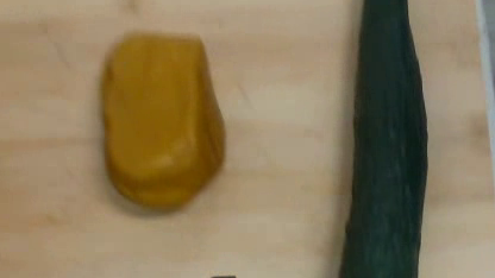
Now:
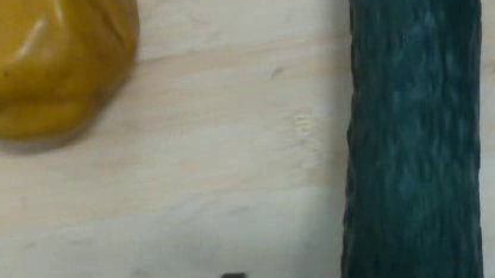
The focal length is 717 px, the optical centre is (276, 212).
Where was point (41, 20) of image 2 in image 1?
[181, 141]
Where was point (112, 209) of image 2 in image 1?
[194, 257]
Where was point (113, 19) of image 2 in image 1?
[216, 145]
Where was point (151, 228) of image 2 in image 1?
[217, 272]
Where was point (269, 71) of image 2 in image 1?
[300, 187]
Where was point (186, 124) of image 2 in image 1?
[246, 211]
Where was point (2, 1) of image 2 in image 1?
[162, 129]
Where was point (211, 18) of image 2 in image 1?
[268, 151]
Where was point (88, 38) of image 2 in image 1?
[203, 154]
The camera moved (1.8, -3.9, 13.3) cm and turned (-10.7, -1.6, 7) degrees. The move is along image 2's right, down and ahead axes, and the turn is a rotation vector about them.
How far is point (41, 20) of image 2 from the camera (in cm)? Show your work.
Match in image 1: (181, 141)
Lens distortion: small
With the camera's turn undone = (181, 141) rotated by (10.7, 1.6, -7) degrees = (182, 14)
Disparity in x = 182 − 41 = 141 px
Pixels from centre = 182 − 276 = -94 px
Depth = (focal length × move right − pixels from centre × move ahead) ÷ disparity = (717 × 1.8 − (-94) × 13.3) ÷ 141 = (1290.6 − (-1250.2)) ÷ 141 = 2540.8 ÷ 141 = 18.0 cm
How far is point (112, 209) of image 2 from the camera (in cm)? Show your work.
Match in image 1: (194, 257)
Lens distortion: small
With the camera's turn undone = (194, 257) rotated by (10.7, 1.6, -7) degrees = (212, 131)
Disparity in x = 212 − 112 = 100 px
Pixels from centre = 212 − 276 = -64 px
Depth = (focal length × move right − pixels from centre × move ahead) ÷ disparity = (717 × 1.8 − (-64) × 13.3) ÷ 100 = (1290.6 − (-851.2)) ÷ 100 = 2141.8 ÷ 100 = 21.4 cm
